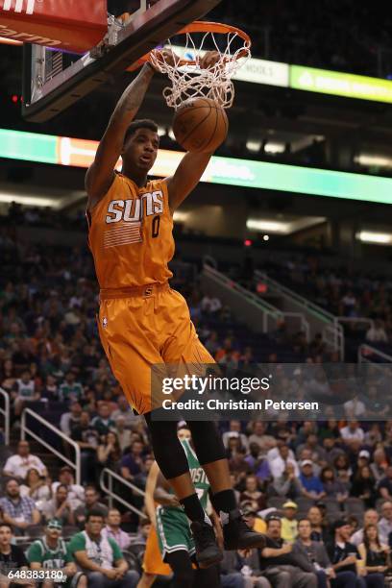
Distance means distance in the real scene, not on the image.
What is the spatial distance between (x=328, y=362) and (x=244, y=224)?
9911mm

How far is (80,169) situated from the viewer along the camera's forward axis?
2108 cm

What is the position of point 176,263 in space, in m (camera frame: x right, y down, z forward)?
(-0.47, -0.73, 24.42)

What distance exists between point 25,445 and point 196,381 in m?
7.08

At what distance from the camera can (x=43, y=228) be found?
25.0m

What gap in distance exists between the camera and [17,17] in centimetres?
551

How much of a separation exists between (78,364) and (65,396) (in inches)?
47.3

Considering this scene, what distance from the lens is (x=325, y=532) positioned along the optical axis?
12016 mm

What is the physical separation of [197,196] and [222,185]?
30.6 ft

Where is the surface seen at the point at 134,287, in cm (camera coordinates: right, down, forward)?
(-33, -3, 546)

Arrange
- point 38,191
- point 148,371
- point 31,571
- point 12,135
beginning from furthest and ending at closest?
point 38,191 > point 12,135 > point 31,571 > point 148,371

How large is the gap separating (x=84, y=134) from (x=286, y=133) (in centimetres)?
1418

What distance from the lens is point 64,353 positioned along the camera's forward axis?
16.5 meters

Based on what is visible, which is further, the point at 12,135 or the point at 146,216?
the point at 12,135

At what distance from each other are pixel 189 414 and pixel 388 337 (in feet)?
61.0

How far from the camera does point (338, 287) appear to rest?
84.8 feet

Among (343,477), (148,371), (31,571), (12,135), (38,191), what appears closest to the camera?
(148,371)

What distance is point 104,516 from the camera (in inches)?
420

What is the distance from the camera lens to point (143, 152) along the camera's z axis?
5.48 m

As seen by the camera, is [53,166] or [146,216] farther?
[53,166]

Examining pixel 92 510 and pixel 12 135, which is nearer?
pixel 92 510

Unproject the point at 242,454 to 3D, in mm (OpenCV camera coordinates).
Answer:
(619, 2138, 13531)

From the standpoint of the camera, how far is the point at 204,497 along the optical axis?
28.4 ft
